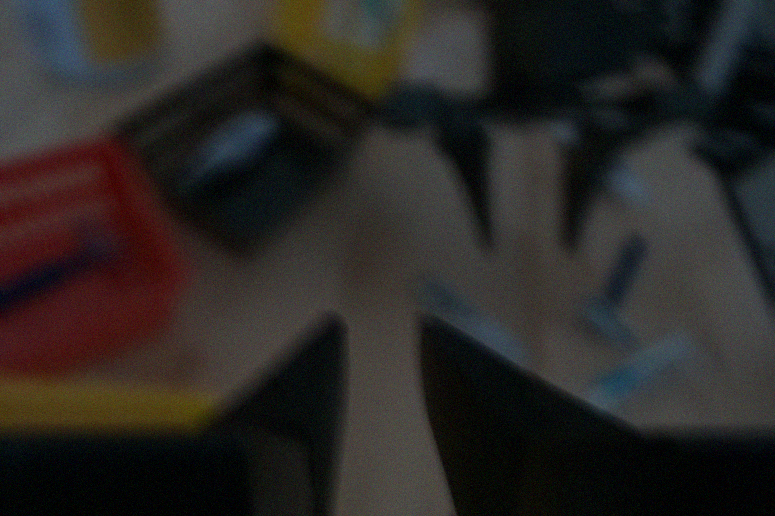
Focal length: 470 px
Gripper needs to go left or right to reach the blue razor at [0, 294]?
left
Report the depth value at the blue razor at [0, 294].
25.1 cm
